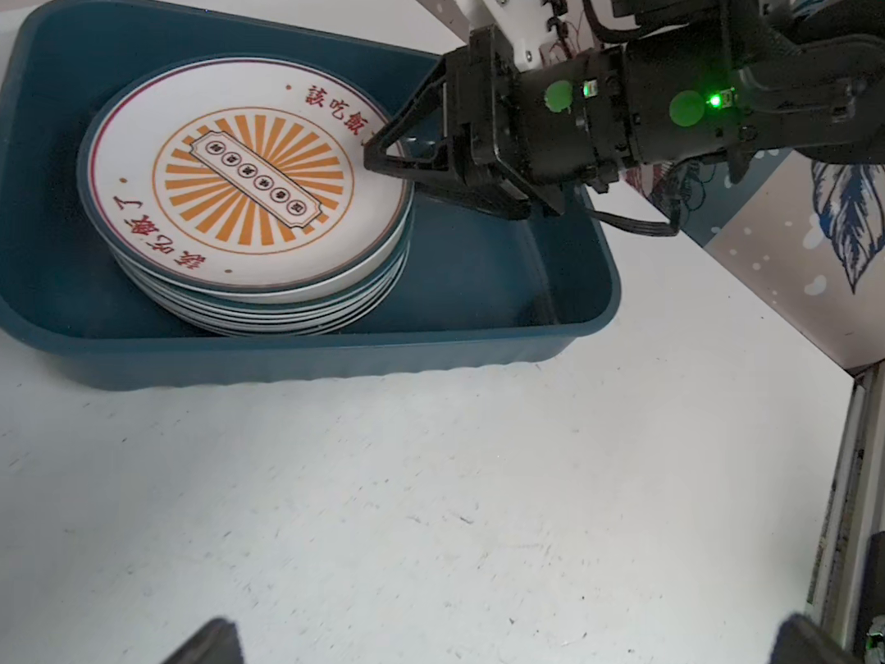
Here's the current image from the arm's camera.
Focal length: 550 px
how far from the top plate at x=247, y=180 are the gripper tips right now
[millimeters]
323 mm

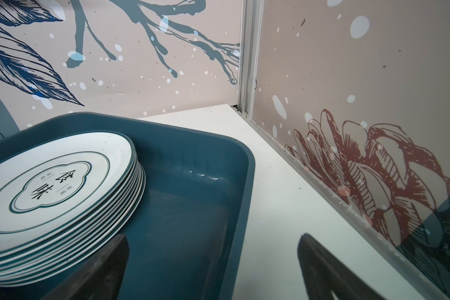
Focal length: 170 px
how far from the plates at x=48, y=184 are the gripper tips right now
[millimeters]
225 mm

